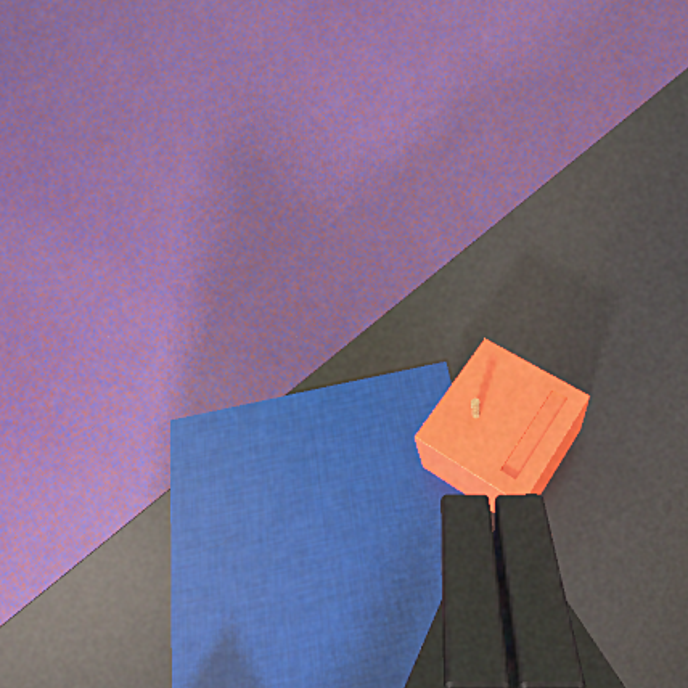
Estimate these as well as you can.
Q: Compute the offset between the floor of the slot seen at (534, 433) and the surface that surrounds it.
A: Approximately 0.4 centimeters
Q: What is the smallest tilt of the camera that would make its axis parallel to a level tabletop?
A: Approximately 60°
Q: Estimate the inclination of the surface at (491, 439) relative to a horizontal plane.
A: Approximately 0°
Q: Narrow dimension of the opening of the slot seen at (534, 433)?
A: Approximately 1.2 centimeters
